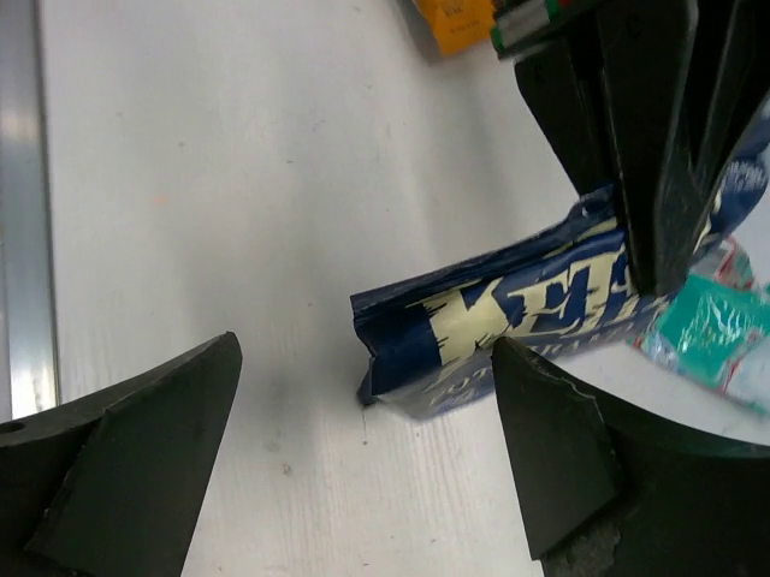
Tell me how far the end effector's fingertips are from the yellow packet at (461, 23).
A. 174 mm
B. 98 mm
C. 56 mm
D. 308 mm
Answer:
D.
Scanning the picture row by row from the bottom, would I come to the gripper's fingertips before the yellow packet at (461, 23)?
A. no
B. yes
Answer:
B.
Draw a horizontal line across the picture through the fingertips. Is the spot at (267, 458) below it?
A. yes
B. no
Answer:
A.
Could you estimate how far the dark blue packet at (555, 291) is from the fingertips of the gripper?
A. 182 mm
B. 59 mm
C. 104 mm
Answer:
B.
